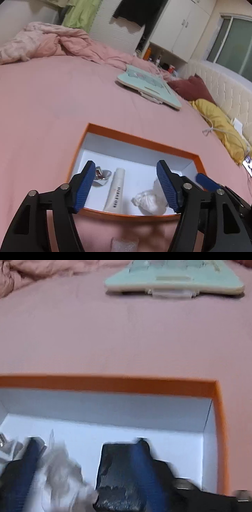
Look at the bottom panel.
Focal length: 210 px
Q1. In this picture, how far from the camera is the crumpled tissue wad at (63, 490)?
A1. About 10.7 cm.

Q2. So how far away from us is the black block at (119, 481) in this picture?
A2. About 14.5 cm.

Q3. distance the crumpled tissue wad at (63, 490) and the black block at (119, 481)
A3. About 5.0 cm.

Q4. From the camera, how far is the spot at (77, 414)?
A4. About 21.2 cm.

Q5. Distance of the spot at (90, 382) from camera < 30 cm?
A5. Yes.

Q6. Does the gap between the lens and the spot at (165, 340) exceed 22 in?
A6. No.

